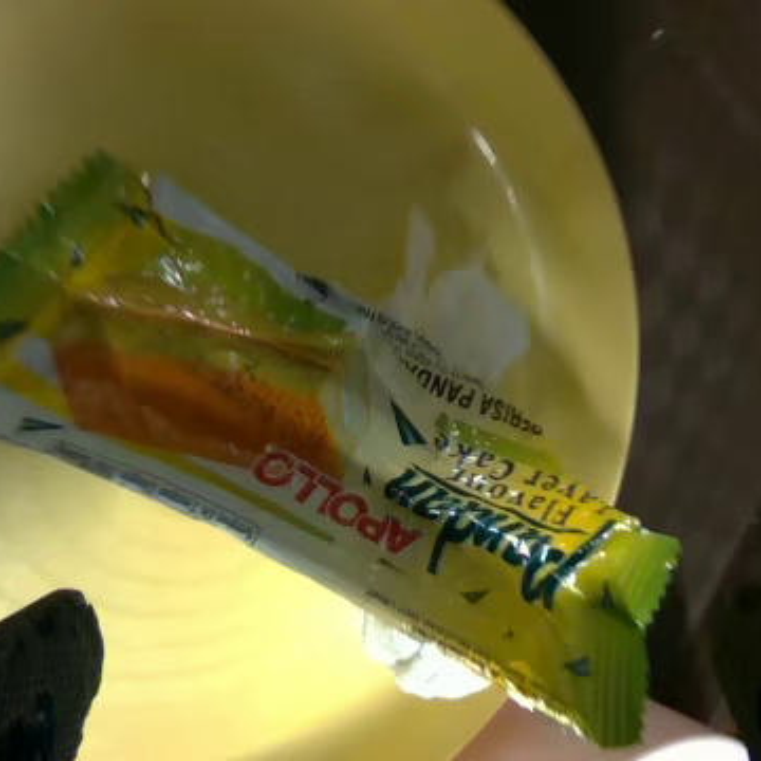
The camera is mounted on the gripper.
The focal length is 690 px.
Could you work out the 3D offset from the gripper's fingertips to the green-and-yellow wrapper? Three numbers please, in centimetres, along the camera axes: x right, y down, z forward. -4.2, -3.9, 1.6
